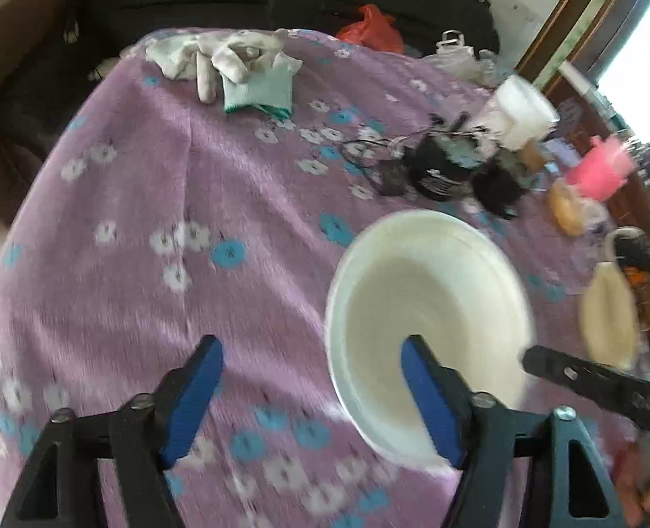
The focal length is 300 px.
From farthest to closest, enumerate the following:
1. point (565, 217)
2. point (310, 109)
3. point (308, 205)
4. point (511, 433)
point (565, 217)
point (310, 109)
point (308, 205)
point (511, 433)

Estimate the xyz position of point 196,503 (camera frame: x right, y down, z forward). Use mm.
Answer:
(-75, 146, 129)

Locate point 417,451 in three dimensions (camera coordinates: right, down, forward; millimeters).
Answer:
(49, 97, 131)

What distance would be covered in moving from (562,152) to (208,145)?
655mm

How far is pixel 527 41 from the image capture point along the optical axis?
98.0 cm

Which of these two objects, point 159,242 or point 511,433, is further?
point 159,242

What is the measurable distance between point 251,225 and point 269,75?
166 mm

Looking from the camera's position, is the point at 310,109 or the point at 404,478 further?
the point at 310,109

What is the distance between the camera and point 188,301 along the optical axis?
0.180 m

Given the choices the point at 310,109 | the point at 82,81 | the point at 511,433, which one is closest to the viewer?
the point at 511,433

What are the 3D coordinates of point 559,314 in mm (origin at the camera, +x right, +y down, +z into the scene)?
(267, 58, 266)

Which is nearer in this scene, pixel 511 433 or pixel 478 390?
pixel 511 433

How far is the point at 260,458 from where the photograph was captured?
15.4 cm

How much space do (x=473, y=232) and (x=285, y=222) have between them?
0.445ft

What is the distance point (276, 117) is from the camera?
27.2cm

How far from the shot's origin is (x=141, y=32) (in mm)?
738

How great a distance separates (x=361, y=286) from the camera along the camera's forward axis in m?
0.169

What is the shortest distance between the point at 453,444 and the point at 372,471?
5.38 inches

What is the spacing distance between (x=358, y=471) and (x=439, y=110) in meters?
0.409

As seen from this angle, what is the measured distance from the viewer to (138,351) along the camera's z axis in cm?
15.7

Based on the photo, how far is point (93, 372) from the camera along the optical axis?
0.140 metres

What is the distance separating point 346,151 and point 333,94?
0.094 m

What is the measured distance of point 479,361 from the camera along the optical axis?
19.3 centimetres
